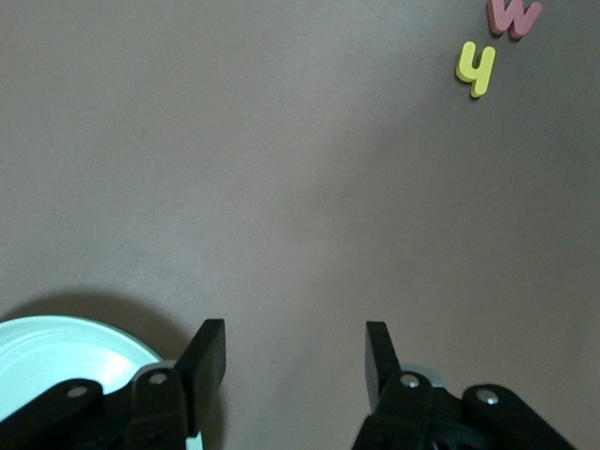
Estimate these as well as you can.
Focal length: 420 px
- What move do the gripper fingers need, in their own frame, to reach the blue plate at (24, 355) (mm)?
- Left: 201 millimetres, down: 63 millimetres, forward: 125 millimetres
